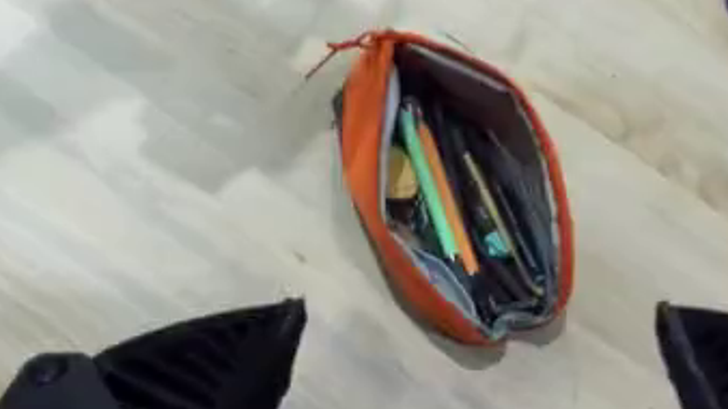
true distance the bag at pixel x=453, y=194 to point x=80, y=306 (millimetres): 248
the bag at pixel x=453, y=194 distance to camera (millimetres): 522
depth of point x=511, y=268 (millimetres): 509
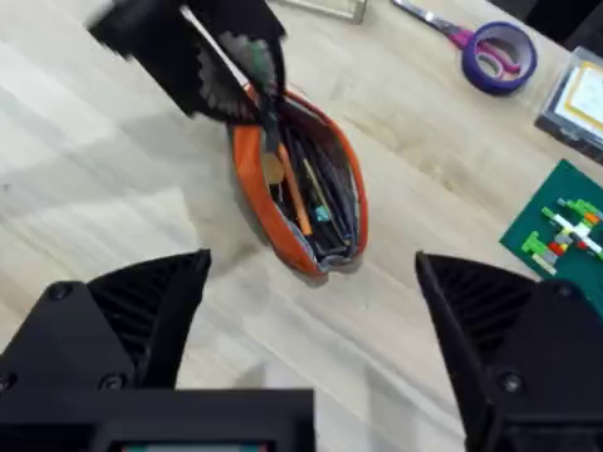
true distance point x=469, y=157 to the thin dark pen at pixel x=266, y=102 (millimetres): 351
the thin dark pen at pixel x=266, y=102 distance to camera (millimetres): 336
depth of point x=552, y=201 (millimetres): 581
